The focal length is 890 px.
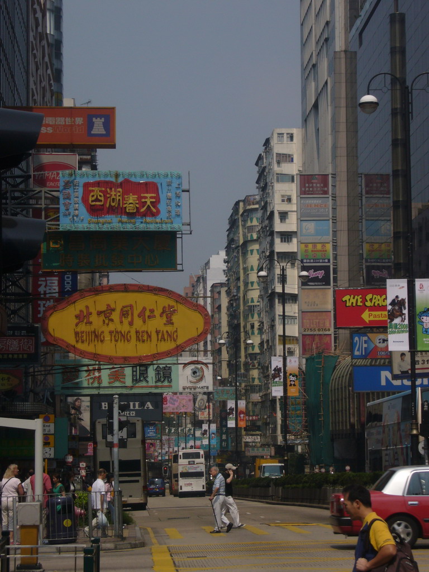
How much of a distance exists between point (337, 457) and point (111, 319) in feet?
174

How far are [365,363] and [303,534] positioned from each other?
36.9m

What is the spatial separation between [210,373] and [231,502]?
46.5 metres

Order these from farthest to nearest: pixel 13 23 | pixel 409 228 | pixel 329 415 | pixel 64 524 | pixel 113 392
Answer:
pixel 329 415
pixel 113 392
pixel 13 23
pixel 409 228
pixel 64 524

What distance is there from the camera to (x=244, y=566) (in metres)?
15.0

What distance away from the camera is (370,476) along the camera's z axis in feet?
97.7

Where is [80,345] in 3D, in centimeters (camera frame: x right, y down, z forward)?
(-415, 185, 2747)

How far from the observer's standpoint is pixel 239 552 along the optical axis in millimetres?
17359

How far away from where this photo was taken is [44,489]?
82.9 feet

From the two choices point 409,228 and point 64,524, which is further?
point 409,228

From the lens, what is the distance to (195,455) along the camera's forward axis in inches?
2717

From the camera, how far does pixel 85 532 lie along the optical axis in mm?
20141

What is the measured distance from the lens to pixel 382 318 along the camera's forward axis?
1791 inches

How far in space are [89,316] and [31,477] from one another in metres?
6.96

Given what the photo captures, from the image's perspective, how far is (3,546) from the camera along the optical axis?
10.1 m

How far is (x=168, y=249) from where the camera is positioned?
32125 millimetres

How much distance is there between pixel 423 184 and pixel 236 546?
5681cm

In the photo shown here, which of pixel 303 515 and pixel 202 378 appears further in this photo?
pixel 202 378

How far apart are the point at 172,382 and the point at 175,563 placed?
46763 mm

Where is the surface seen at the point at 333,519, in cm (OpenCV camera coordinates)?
(231, 452, 1712)

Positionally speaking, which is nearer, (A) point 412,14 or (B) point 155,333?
(B) point 155,333

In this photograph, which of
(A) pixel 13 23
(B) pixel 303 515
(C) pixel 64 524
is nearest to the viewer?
(C) pixel 64 524

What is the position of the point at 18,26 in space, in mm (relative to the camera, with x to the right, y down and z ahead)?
(-12116, -16057, 54781)
